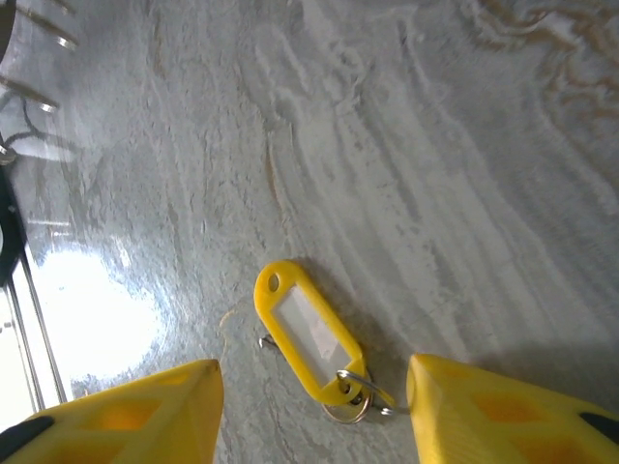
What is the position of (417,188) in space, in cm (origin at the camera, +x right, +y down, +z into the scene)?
(2.8, -1.1, 9.9)

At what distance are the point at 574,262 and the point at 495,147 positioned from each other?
0.030 metres

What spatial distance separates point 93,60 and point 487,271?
0.234 meters

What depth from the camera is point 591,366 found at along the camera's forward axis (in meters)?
0.075

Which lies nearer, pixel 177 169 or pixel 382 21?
pixel 382 21

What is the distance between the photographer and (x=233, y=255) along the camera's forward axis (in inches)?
5.43

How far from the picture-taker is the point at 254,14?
13.8 cm

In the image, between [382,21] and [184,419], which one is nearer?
[184,419]

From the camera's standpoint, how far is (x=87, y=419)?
0.065 metres

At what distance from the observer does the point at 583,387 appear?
7.6cm

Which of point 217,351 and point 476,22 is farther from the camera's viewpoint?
point 217,351

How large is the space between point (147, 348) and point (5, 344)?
7.54 inches

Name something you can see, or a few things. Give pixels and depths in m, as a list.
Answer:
- keys (308, 337): 0.115 m

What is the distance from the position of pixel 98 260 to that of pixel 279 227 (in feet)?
0.413

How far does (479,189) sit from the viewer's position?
90mm

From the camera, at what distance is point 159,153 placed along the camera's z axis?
169 mm

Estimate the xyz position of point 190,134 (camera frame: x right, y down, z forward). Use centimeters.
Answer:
(-5.0, -4.1, 15.7)

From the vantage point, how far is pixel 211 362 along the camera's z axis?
88mm
